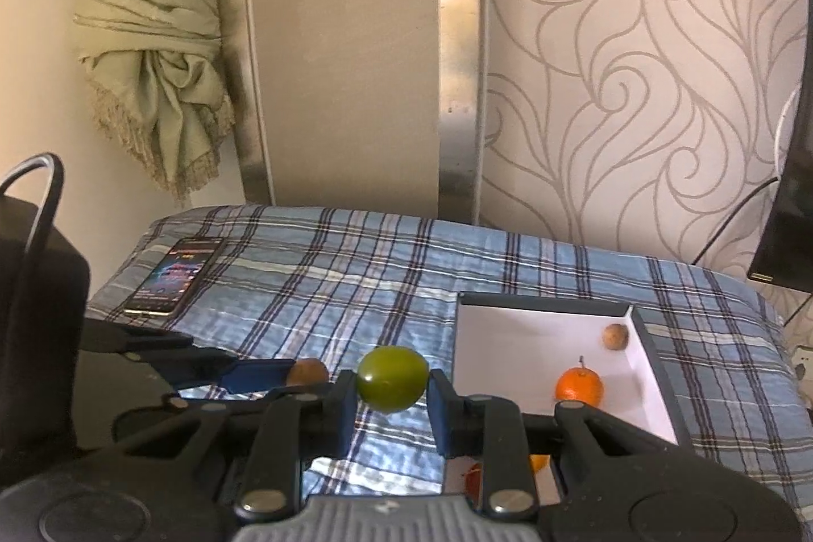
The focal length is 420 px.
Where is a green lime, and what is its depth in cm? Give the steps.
Position in the image: (393, 374)
Edge pixels: (392, 346), (392, 412)
Span in the image = 412 − 346 = 66 px
Actual span ≈ 2.3 cm
Distance = focal length × actual span / span in the image = 420 × 2.3 / 66 = 14.6 cm
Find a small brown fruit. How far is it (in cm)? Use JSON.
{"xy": [614, 333], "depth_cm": 34.6}
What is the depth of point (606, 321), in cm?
35.8
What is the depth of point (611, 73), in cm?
46.6
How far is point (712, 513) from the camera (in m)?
0.042
